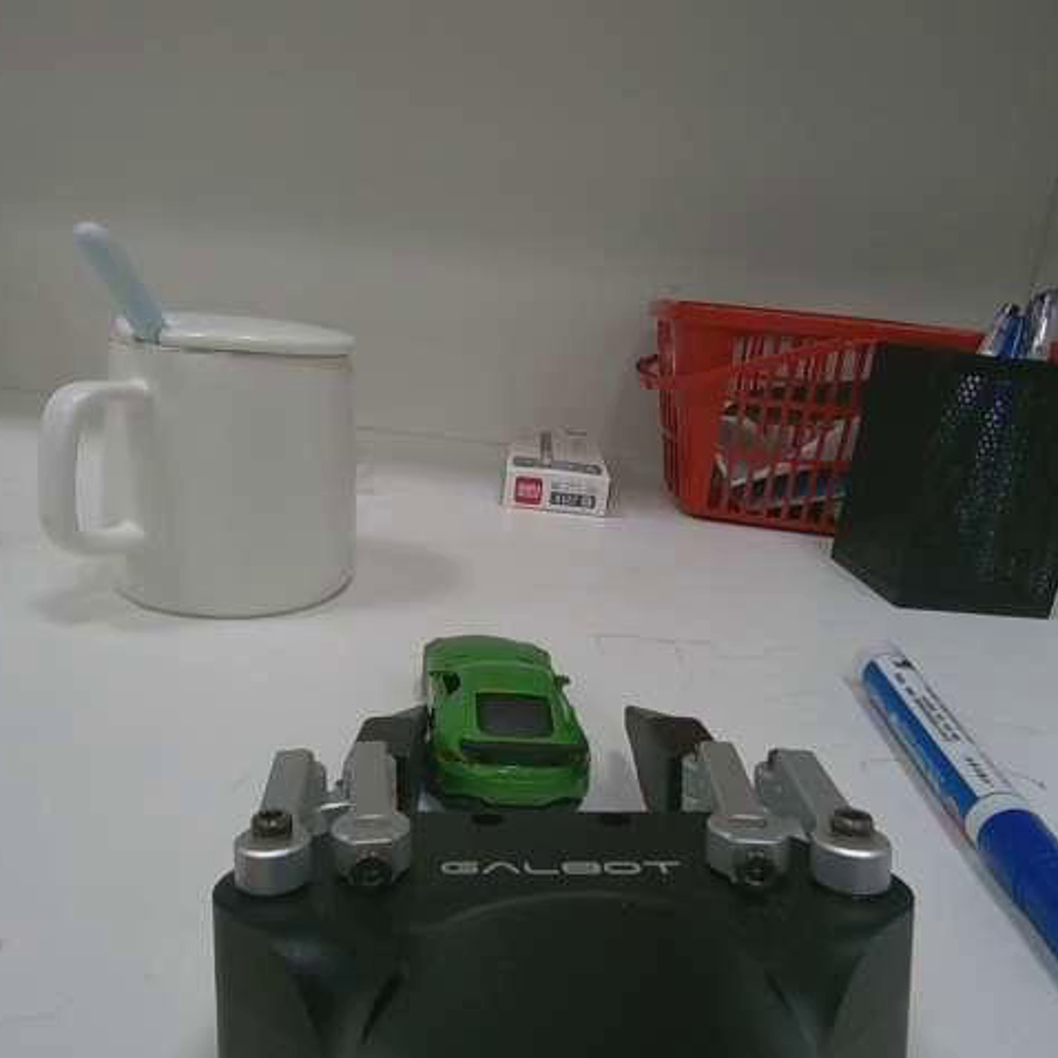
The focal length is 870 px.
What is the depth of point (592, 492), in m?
0.470
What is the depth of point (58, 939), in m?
0.152
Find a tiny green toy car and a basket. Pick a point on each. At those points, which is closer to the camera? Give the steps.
Tiny green toy car: at (505, 731), depth ≈ 19.6 cm
Basket: at (760, 386), depth ≈ 44.5 cm
Comparison: 19.6 < 44.5
Closer: tiny green toy car
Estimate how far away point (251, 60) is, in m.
0.599
